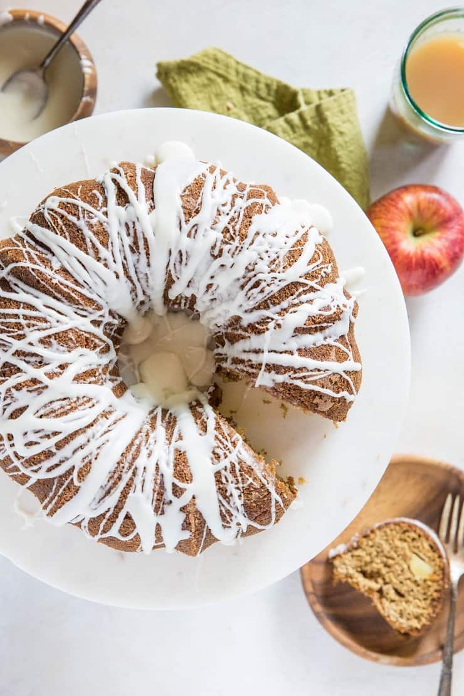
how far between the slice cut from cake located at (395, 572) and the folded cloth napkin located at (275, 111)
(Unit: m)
0.37 m.

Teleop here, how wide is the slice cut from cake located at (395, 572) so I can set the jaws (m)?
0.09 m.

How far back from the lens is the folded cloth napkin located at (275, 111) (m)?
0.84 m.

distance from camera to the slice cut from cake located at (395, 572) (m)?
0.83 m.

